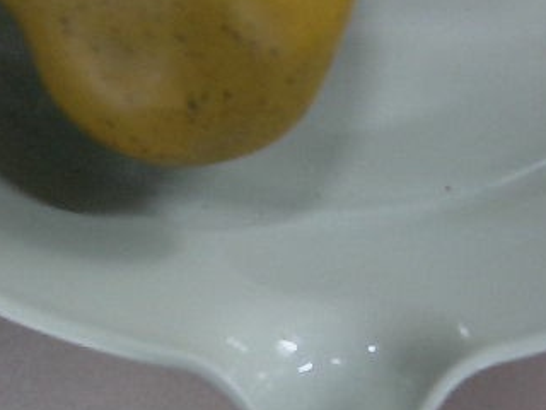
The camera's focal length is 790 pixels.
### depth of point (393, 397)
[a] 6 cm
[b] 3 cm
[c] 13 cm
[c] 13 cm

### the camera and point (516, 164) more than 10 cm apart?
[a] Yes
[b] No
[a] Yes

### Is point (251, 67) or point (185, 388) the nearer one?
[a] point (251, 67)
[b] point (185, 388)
[a] point (251, 67)

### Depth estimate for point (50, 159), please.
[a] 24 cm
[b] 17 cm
[b] 17 cm

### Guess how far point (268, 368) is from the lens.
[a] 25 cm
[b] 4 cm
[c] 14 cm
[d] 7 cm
[c] 14 cm

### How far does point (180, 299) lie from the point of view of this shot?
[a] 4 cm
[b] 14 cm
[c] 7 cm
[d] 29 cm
[b] 14 cm

